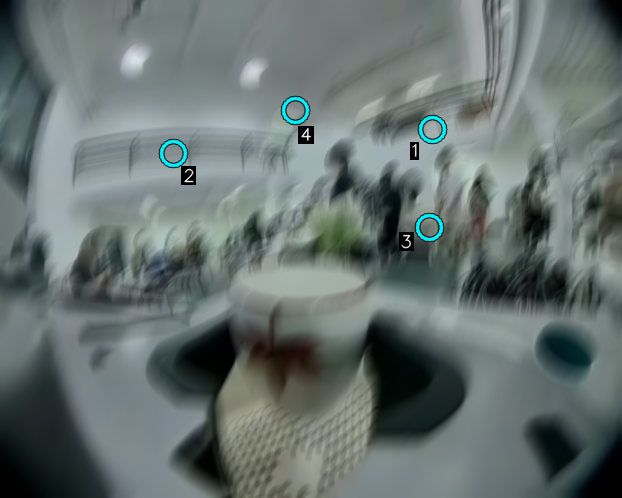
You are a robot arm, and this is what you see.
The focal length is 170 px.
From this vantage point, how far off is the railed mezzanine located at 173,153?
2.99 meters.
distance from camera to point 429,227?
2.45 meters.
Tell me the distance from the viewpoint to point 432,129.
2.99 meters.
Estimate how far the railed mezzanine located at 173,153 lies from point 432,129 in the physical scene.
6.51 meters.
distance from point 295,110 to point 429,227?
5.99 meters.
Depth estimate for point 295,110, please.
4.96 meters.
